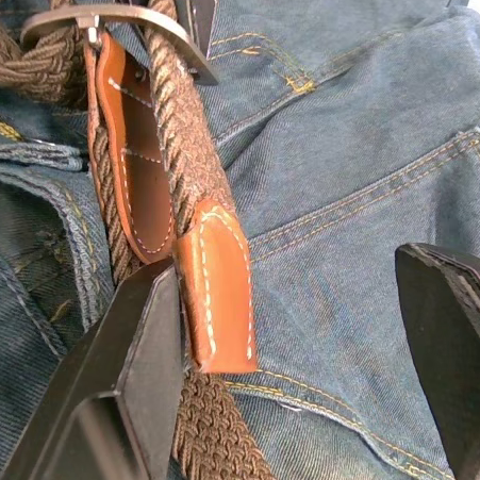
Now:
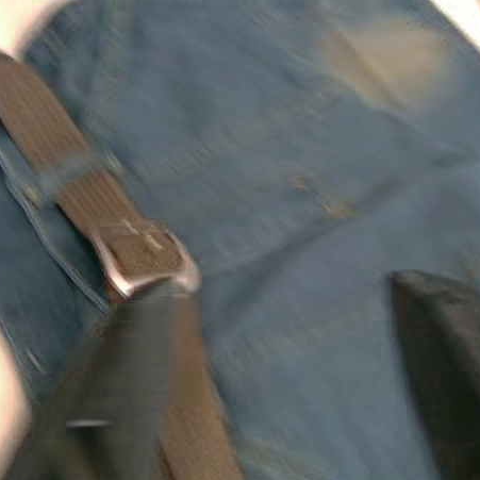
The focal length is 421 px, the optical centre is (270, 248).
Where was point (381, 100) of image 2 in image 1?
out of view
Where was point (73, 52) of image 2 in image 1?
out of view
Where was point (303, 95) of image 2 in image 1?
out of view
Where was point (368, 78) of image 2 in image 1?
out of view
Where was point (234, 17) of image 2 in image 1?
out of view
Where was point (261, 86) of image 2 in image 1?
out of view
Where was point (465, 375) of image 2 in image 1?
on the gripper
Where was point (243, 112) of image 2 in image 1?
out of view
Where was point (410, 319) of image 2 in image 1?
on the gripper
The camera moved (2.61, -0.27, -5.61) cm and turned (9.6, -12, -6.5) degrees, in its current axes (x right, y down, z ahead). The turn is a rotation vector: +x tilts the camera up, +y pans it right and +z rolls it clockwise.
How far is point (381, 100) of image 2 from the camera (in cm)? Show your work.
Same point in image 1: out of view, so can't triangulate
Depth by eye ≈ 34.1 cm
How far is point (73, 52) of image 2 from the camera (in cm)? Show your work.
Same point in image 1: out of view, so can't triangulate
Depth by eye ≈ 24.1 cm
